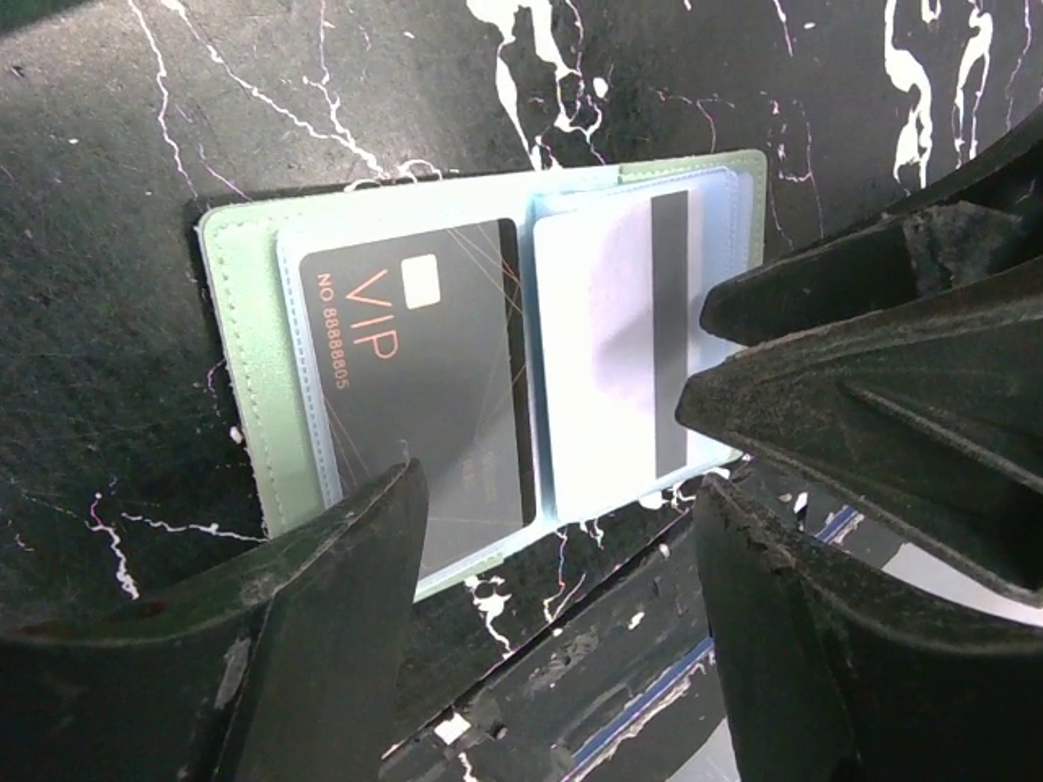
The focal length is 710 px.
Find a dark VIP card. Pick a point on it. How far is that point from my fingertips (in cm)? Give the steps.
Where the fingertips would meet: at (554, 482), depth ≈ 14.9 cm
Dark VIP card: at (413, 297), depth ≈ 15.7 cm
Forward = object depth − fingertip depth = 15.7 − 14.9 = 0.8 cm
Right of the fingertips ≈ -3.2 cm
Down from the fingertips ≈ -4.0 cm
Straight-line distance = √(forward² + right² + down²) = √(0.8² + (-3.2)² + (-4.0)²) = 5.2 cm
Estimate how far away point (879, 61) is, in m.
0.232
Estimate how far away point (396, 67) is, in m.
0.148
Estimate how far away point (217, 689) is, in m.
0.062
